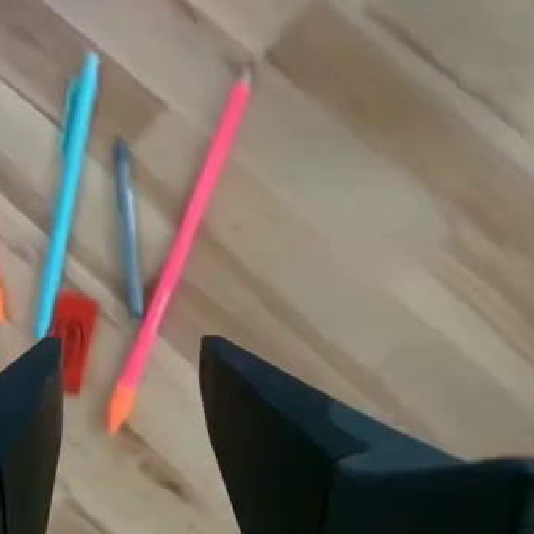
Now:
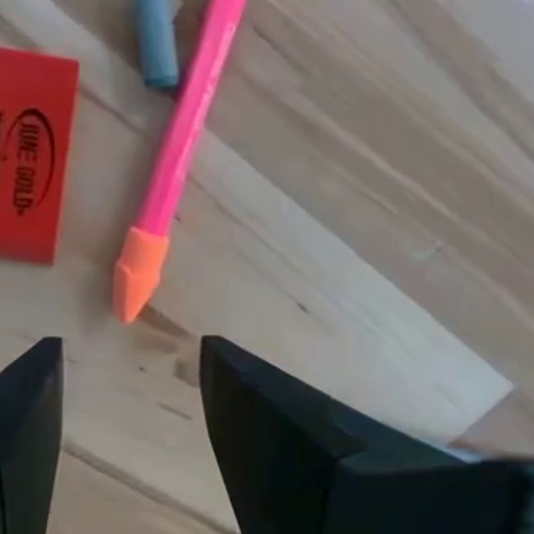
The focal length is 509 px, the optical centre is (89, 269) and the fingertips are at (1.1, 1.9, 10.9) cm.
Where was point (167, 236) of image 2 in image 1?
[136, 385]
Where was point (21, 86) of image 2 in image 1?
[71, 310]
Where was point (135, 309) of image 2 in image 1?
[117, 422]
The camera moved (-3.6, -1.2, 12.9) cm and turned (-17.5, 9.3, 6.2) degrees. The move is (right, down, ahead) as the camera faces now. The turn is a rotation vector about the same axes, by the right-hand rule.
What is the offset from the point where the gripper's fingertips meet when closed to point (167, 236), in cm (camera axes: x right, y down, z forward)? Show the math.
In image 1: (136, 385)
Lens distortion: small
Corrected for the turn = (136, 385) rotated by (17.5, -9.3, -6.2) degrees = (56, 226)
Parallax in x = 56 − 167 = -111 px
Pixels from centre = 56 − 89 = -33 px
Depth = (focal length × move right − pixels from centre × move ahead) ÷ parallax = (509 × (-3.6) − (-33) × 12.9) ÷ (-111) = (-1832.4 − (-425.7)) ÷ (-111) = -1406.7 ÷ (-111) = 12.7 cm
Right of the camera = (x − centre x) × depth ÷ focal length = (167 − 89) × 12.7 ÷ 509 = 1.9 cm
Down from the camera = (y − centre y) × depth ÷ focal length = (236 − 269) × 12.7 ÷ 509 = -0.8 cm
From the fingertips = (right, down, depth) − fingertips = (1.9, -0.8, 12.7) − (1.1, 1.9, 10.9) = (0.8, -2.7, 1.8) cm
Would the fingertips close on that exact spot? no
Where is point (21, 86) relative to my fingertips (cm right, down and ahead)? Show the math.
In image 1: (71, 310)
Lens distortion: small
Corrected for the turn = (71, 310) rotated by (17.5, -9.3, -6.2) degrees = (-19, 158)
Parallax in y = 158 − 86 = 72 px
Pixels from centre = 158 − 269 = -111 px
Depth = (focal length × move down − pixels from centre × move ahead) ÷ parallax = (509 × (-1.2) − (-111) × 12.9) ÷ 72 = (-610.8 − (-1431.9)) ÷ 72 = 821.1 ÷ 72 = 11.4 cm
Right of the camera = (x − centre x) × depth ÷ focal length = (21 − 89) × 11.4 ÷ 509 = -1.5 cm
Down from the camera = (y − centre y) × depth ÷ focal length = (86 − 269) × 11.4 ÷ 509 = -4.1 cm
From the fingertips = (right, down, depth) − fingertips = (-1.5, -4.1, 11.4) − (1.1, 1.9, 10.9) = (-2.6, -6.0, 0.5) cm
Would the fingertips close on that exact spot? no
